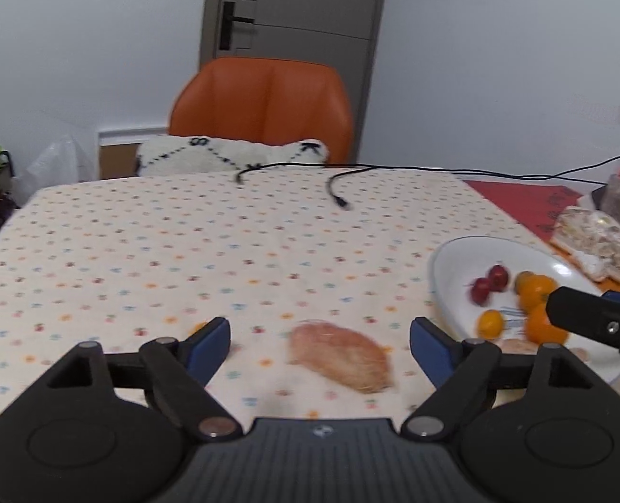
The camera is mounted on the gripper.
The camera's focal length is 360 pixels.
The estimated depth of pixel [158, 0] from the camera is 46in.
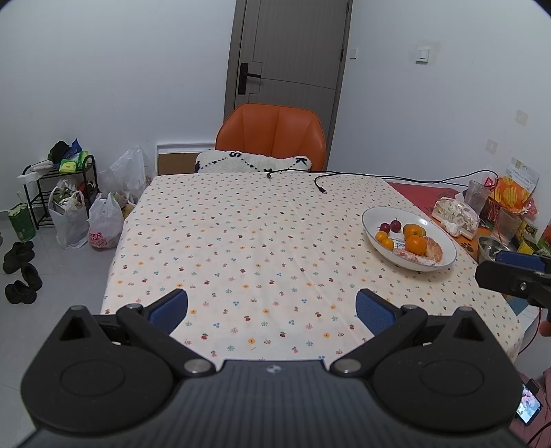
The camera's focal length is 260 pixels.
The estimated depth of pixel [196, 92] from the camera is 61in.
